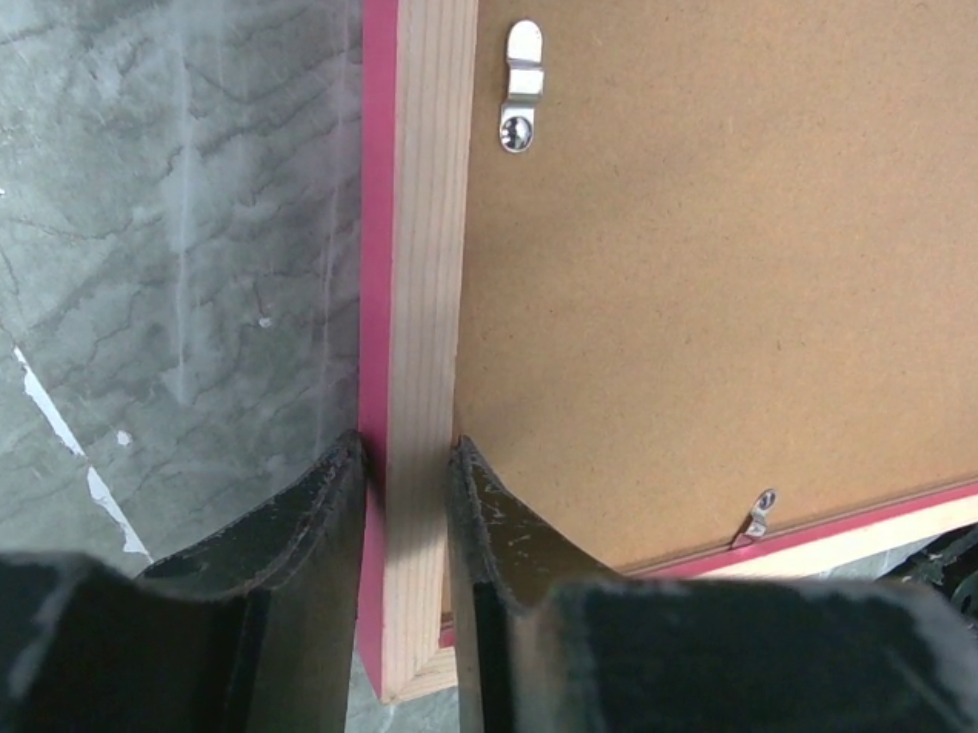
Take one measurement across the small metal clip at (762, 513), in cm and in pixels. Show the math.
True size ≈ 1.9 cm
Edge pixels: (745, 545), (774, 493)
Size in pixels = √((774 - 745)² + (545 - 493)²) = 60 px
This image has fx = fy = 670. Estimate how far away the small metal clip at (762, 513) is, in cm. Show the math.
Depth = focal length · true size / size in pixels = 670 · 1.9 / 60 = 21.2 cm
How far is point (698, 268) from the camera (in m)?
0.16
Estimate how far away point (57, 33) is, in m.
0.11
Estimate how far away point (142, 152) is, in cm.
11.6
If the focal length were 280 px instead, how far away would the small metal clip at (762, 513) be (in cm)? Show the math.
Depth = focal length · true size / size in pixels = 280 · 1.9 / 60 = 8.9 cm
